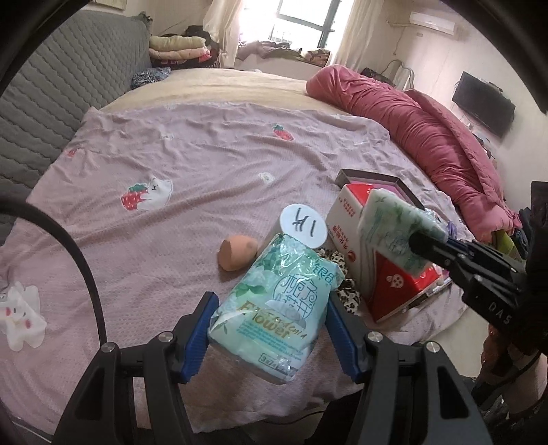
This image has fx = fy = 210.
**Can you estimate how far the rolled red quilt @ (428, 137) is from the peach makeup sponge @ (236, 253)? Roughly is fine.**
95 cm

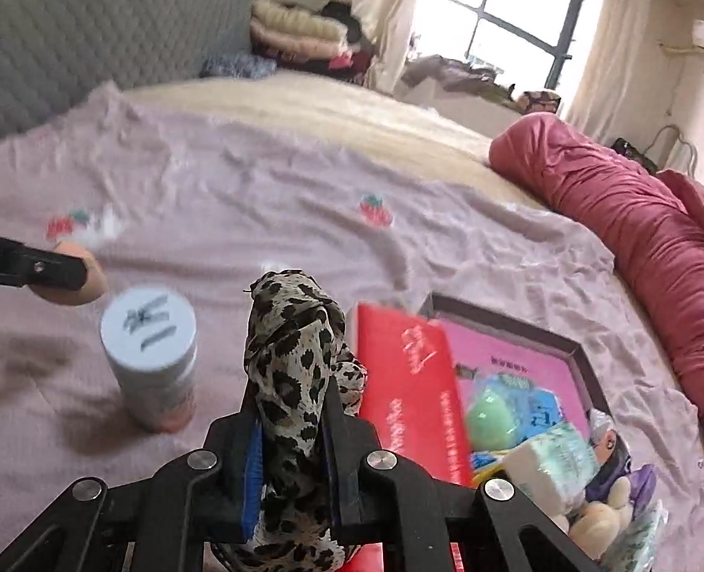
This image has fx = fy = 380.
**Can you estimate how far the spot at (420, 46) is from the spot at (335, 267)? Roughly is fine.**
323 cm

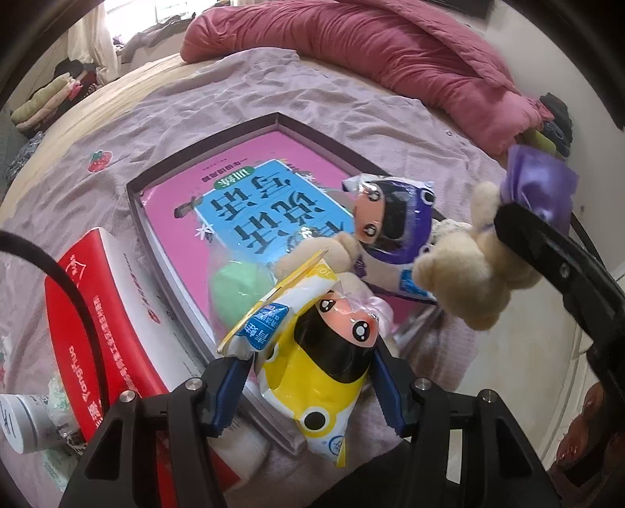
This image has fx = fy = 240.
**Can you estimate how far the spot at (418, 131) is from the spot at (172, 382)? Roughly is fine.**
44 cm

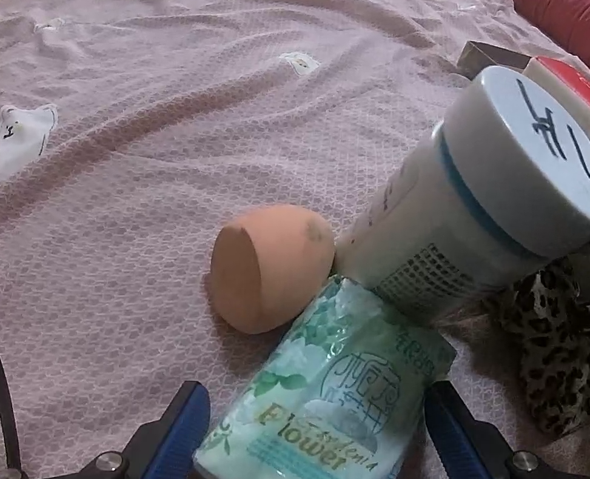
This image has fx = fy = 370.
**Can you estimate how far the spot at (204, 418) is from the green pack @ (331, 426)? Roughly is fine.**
4 cm

